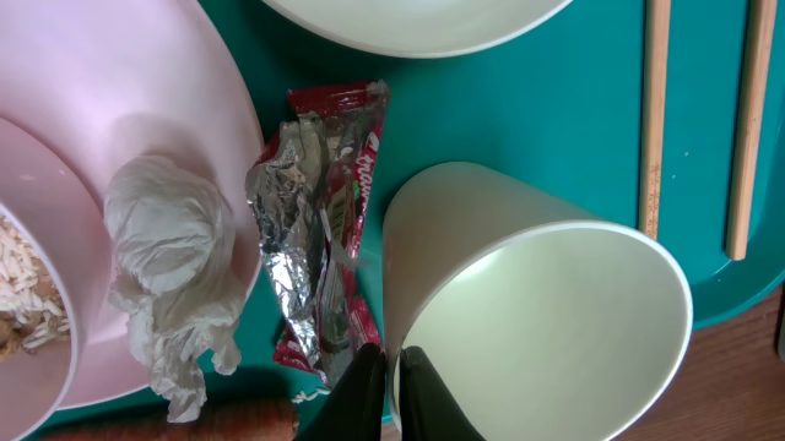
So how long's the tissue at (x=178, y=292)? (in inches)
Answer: Approximately 3.6 inches.
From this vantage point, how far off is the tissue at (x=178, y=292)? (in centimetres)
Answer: I'd say 13.0 centimetres.
